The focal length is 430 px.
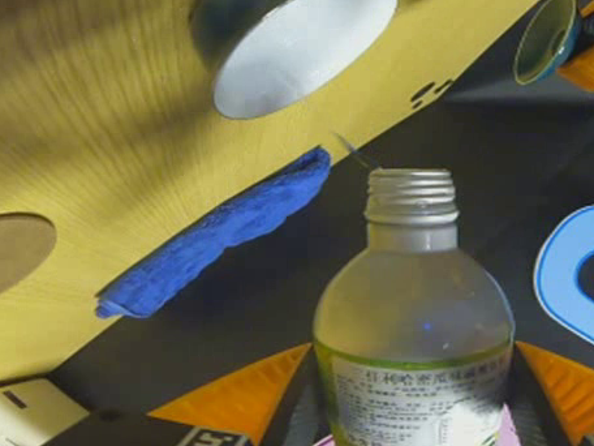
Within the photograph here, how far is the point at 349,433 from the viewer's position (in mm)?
115

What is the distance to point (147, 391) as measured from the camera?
45.0 cm

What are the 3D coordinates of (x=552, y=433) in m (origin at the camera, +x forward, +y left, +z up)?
(0.073, -0.055, -0.059)

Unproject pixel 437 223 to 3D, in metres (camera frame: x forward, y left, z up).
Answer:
(0.109, -0.038, 0.000)

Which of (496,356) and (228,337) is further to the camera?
(228,337)

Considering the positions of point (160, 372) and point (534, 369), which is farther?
point (160, 372)

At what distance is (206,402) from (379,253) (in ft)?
0.231

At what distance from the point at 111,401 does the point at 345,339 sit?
0.475m

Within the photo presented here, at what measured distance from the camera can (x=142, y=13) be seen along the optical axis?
0.123 m

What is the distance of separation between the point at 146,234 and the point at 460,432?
0.289 m

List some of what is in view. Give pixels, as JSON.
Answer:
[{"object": "uncovered teacup", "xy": [300, 42]}, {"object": "uncapped water bottle", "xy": [412, 342]}]

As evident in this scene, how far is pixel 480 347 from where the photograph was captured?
0.320ft

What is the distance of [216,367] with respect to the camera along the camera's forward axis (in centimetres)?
46.0

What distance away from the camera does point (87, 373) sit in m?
0.458

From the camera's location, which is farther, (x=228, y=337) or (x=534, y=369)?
(x=228, y=337)

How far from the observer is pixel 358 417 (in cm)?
11.0

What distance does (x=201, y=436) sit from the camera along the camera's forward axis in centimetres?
8.3

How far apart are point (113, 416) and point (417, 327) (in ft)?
0.275
